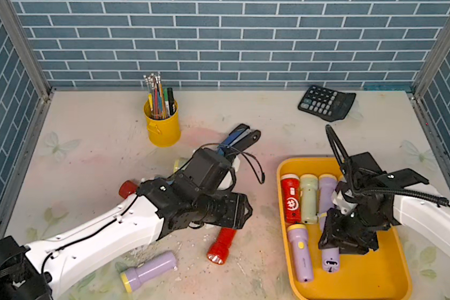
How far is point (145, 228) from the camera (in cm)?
54.6
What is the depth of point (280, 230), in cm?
86.6
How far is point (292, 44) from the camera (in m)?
1.16
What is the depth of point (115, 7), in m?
1.06
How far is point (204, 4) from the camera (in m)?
1.05
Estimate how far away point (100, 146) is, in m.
1.10
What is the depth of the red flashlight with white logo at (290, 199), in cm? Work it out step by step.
True size ≈ 12.3 cm
Edges: (290, 175), (290, 223)
Size in pixels = 223 − 175 = 48 px
Focal length ≈ 390 px
Distance from the camera = focal length × true size ÷ size in pixels = 390 × 12.3 ÷ 48 = 99.9 cm
